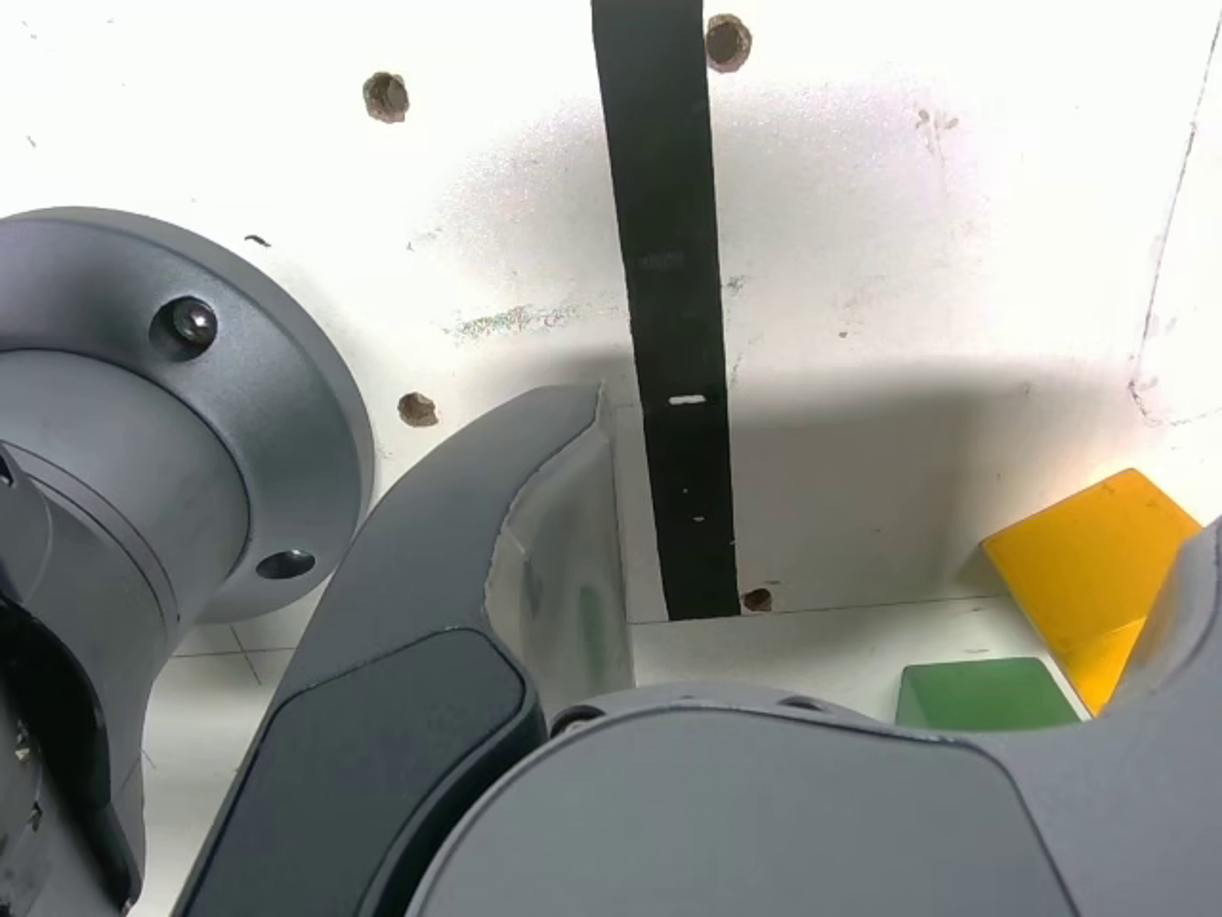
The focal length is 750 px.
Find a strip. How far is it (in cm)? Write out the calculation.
Pixel: (674, 289)
Opposite edges: (629, 311), (720, 304)
Span in pixels = √((720 - 629)² + (311 - 304)²) = 91 px
Physical span ≈ 2.0 cm
Distance from the camera = focal length · physical span / span in pixels = 750 · 2.0 / 91 = 16.5 cm
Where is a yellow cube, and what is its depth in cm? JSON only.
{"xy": [1091, 562], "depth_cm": 17.2}
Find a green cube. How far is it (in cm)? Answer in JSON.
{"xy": [986, 694], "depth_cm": 20.4}
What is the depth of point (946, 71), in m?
0.14
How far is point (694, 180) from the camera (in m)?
0.15
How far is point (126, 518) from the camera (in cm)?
12.7
